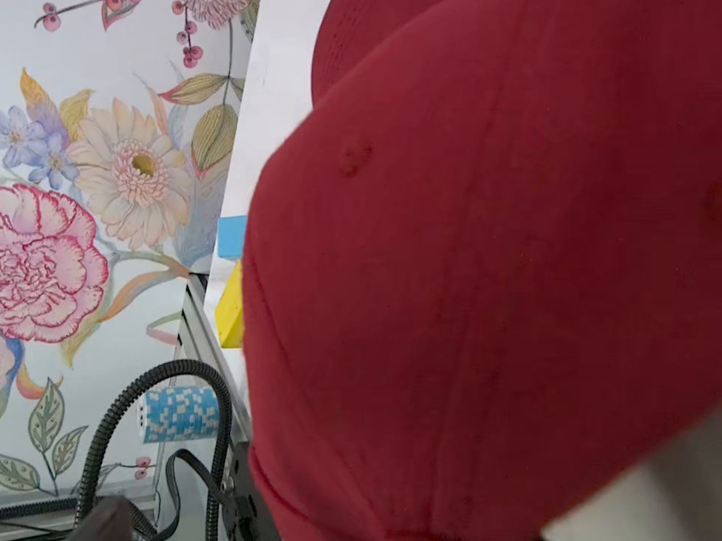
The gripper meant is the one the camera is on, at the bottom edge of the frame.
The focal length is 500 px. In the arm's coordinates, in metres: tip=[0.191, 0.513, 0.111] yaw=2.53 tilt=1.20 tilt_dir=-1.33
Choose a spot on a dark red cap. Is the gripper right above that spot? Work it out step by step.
Dark red cap: at (657, 115)
Going straight down, the gripper lands at: (606, 476)
Offset right in the image ≈ 0.059 m
Offset up in the image ≈ 0.059 m
Image right, in the arm's axes = (cos(yaw), sin(yaw)) = (cos(2.53), sin(2.53)) = (-0.819, 0.574)
Image up, in the arm's axes = (-sin(yaw), cos(yaw)) = (-0.574, -0.819)
Move = offset right × image right + offset up × image up = 0.059 × (-0.819, 0.574) + 0.059 × (-0.574, -0.819) = (-0.082, -0.014) m
Target = tip + move = (0.191, 0.513) + (-0.082, -0.014) = (0.109, 0.499) m
Length of the move = √((-0.082)² + (-0.014)²) = 0.083 m
Lined up (within 0.02 m)? 0.083 ≥ 0.02, so no
